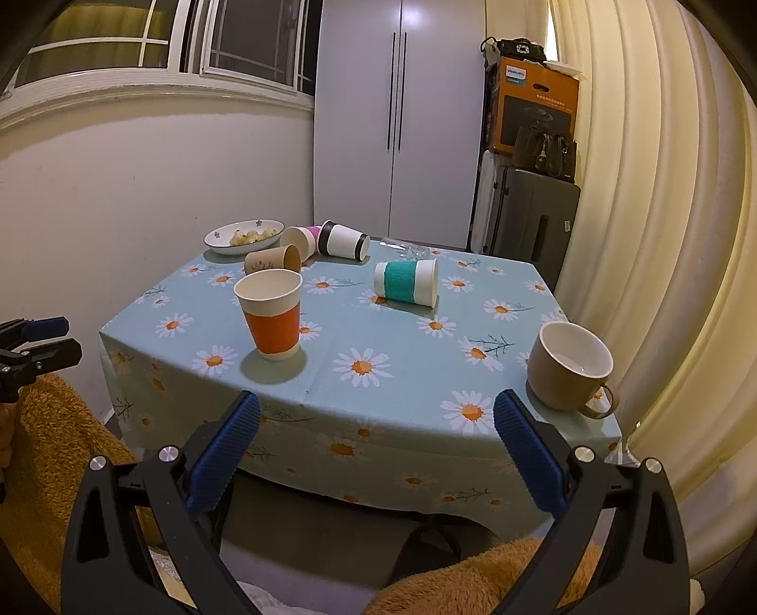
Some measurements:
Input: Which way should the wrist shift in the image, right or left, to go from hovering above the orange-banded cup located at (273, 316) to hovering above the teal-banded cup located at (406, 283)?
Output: Right.
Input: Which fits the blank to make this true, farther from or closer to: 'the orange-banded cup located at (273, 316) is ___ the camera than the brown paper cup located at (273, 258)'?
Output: Closer to.
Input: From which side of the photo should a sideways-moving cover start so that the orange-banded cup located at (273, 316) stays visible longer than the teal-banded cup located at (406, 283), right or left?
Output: Right.
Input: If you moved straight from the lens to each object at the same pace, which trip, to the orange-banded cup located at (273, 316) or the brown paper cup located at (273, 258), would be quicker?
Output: The orange-banded cup.
